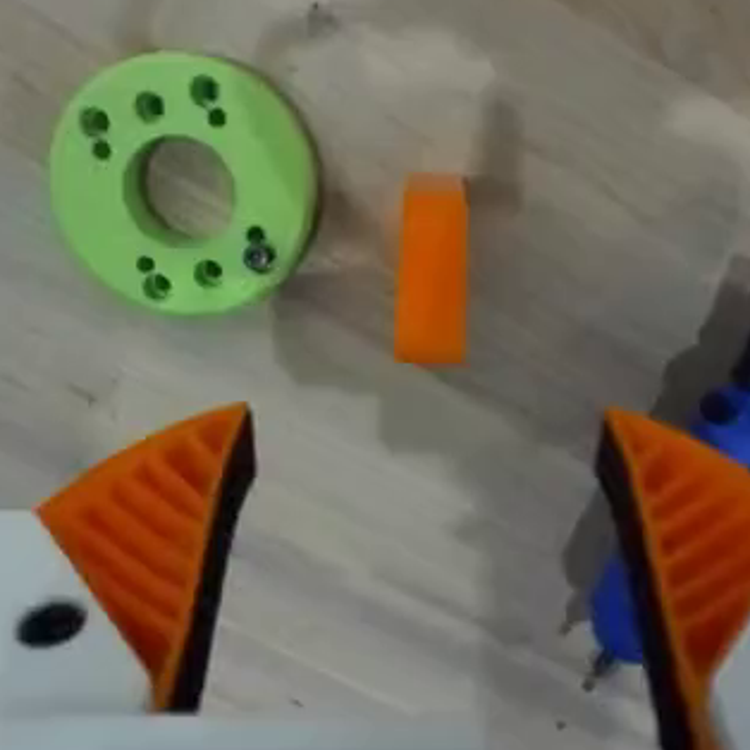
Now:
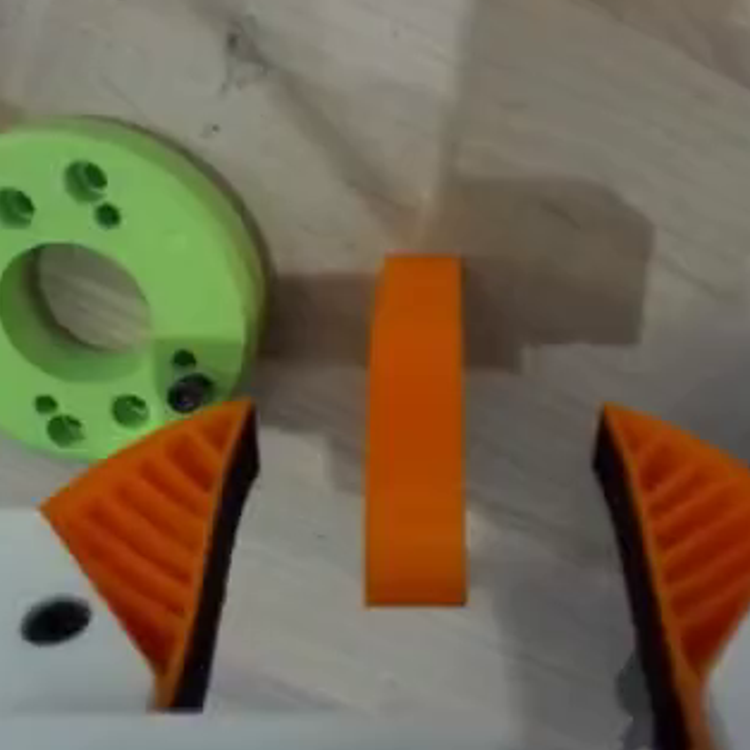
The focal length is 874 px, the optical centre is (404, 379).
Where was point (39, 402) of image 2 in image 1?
[141, 262]
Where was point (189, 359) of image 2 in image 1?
[259, 233]
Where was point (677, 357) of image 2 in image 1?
[615, 268]
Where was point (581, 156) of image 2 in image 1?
[552, 108]
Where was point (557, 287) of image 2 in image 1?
[531, 207]
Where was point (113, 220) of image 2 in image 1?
[220, 121]
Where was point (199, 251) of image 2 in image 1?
[279, 149]
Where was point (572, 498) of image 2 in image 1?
[534, 382]
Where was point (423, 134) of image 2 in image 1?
[442, 84]
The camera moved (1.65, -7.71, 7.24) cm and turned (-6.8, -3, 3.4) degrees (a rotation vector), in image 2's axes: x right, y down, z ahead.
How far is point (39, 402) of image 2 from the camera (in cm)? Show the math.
Same point in image 1: (141, 262)
Lens distortion: small
With the camera's turn undone = (141, 262) rotated by (6.8, 3, -3.4) degrees = (175, 172)
Shift in y = 172 − 402 = -230 px
Pixels from centre = 172 − 379 = -207 px
Depth = (focal length × move down − pixels from centre × move ahead) ÷ shift = (874 × (-7.71) − (-207) × 7.24) ÷ (-230) = (-6738.54 − (-1498.68)) ÷ (-230) = -5239.86 ÷ (-230) = 22.8 cm
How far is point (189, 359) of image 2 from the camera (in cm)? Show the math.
Same point in image 1: (259, 233)
Lens distortion: small
With the camera's turn undone = (259, 233) rotated by (6.8, 3, -3.4) degrees = (291, 133)
Shift in y = 133 − 359 = -226 px
Pixels from centre = 133 − 379 = -246 px
Depth = (focal length × move down − pixels from centre × move ahead) ÷ shift = (874 × (-7.71) − (-246) × 7.24) ÷ (-226) = (-6738.54 − (-1781.04)) ÷ (-226) = -4957.5 ÷ (-226) = 21.9 cm
